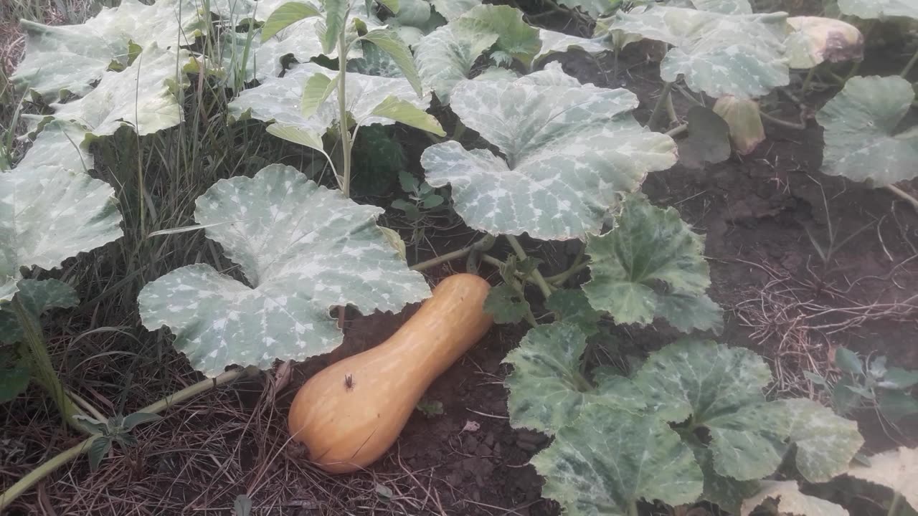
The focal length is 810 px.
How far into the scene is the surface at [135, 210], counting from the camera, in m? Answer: 0.987 m
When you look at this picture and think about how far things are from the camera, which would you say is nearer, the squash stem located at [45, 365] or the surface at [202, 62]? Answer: The squash stem located at [45, 365]
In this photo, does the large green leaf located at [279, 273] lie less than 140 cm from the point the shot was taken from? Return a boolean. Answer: True
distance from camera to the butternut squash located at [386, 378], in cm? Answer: 91.9 cm
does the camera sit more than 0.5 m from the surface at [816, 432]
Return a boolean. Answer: True
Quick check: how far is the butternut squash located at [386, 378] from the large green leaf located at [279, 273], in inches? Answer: 7.2 in
